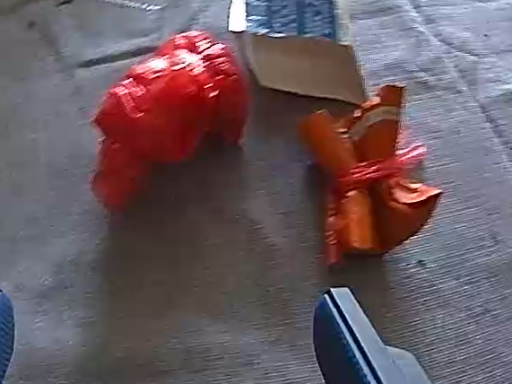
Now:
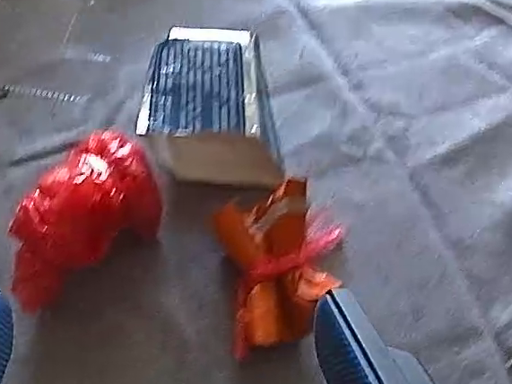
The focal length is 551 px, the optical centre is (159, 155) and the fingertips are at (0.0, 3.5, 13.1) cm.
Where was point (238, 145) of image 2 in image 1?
[321, 59]
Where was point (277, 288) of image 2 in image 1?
[371, 195]
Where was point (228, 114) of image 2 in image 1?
[321, 23]
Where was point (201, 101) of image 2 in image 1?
[294, 8]
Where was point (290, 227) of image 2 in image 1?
[384, 135]
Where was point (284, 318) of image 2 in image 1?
[377, 225]
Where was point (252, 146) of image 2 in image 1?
[338, 60]
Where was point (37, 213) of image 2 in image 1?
[130, 100]
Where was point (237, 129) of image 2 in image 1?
[329, 38]
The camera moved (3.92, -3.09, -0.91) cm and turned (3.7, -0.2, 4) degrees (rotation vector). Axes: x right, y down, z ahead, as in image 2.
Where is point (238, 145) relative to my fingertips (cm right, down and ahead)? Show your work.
Match in image 1: (321, 59)
Lens distortion: too large to triangulate
Estimated depth ≈ 25.3 cm
Right of the camera = (x - centre x) × depth / focal length = (238 - 159) × 25.3 / 551 = 3.6 cm
Down from the camera = (y - centre y) × depth / focal length = (145 - 155) × 25.3 / 551 = -0.5 cm
Offset = (right, down, depth) - fingertips = (3.6, -0.5, 25.3) - (0.0, 3.5, 13.1) = (3.6, -4.0, 12.2) cm
Would closing now pinch that exact spot? no
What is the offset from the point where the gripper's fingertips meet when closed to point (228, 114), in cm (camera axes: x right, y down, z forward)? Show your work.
Match in image 1: (321, 23)
Lens distortion: too large to triangulate
Estimated depth ≈ 25.2 cm
Right of the camera = (x - centre x) × depth / focal length = (228 - 159) × 25.2 / 551 = 3.2 cm
Down from the camera = (y - centre y) × depth / focal length = (114 - 155) × 25.2 / 551 = -1.9 cm
Offset = (right, down, depth) - fingertips = (3.2, -1.9, 25.2) - (0.0, 3.5, 13.1) = (3.2, -5.4, 12.1) cm
Would closing now pinch that exact spot? no
